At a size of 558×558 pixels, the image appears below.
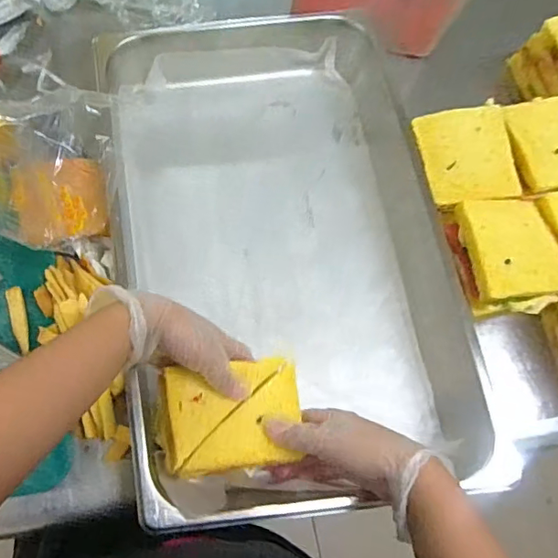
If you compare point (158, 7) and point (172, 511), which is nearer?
point (172, 511)

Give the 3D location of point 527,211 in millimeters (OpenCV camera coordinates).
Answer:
(235, -63, 584)

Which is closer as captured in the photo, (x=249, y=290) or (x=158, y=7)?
(x=249, y=290)

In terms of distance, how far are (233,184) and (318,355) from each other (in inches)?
8.75

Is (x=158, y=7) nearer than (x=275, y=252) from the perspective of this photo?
No

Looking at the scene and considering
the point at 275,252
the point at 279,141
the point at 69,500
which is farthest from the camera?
the point at 279,141

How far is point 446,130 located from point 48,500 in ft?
1.800

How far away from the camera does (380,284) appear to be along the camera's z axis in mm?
588

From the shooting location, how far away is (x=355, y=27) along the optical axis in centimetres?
63.1

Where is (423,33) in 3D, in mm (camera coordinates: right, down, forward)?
(161, -292, 694)

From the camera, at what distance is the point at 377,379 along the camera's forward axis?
0.550 meters

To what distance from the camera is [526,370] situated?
0.607 metres

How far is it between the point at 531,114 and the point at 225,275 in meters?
0.356

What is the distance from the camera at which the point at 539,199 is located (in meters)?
0.595

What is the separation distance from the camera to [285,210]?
2.000 ft

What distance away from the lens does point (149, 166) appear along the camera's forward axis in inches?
23.07

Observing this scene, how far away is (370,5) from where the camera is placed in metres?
0.666

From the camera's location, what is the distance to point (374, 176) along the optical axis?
2.079 ft

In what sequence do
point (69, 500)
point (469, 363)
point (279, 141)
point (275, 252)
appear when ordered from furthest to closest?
point (279, 141) > point (275, 252) > point (469, 363) > point (69, 500)

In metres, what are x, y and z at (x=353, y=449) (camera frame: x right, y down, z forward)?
(0.053, 0.134, 0.409)

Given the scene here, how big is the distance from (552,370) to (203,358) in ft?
1.266

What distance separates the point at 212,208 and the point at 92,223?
0.147 metres

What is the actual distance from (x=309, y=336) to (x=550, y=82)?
1.345 ft
